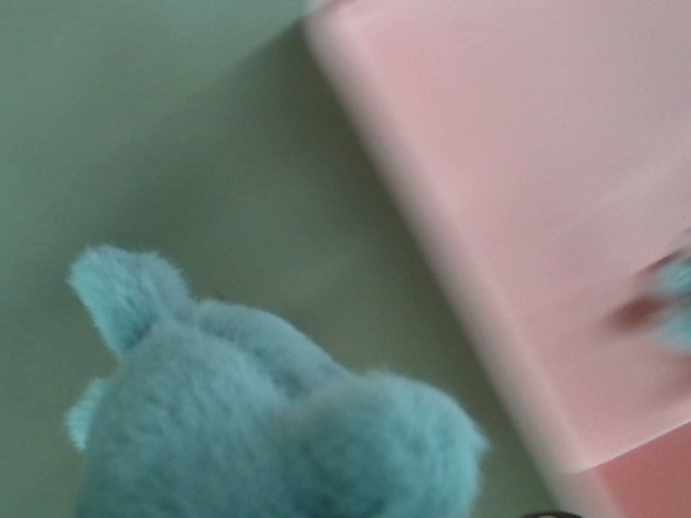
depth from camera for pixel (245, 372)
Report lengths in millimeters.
The depth is 116 millimeters.

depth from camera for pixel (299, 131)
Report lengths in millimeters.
The depth is 298 millimeters.

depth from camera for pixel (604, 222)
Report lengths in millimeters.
The depth is 333 millimeters.

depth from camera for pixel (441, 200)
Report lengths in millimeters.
The depth is 318 millimeters.

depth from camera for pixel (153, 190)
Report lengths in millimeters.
The depth is 300 millimeters.

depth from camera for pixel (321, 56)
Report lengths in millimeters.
The depth is 287 millimeters.

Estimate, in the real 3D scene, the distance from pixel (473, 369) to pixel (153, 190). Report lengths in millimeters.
My estimate is 192 millimeters.

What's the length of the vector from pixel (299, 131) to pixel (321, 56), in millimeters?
About 35 millimeters, straight-line.

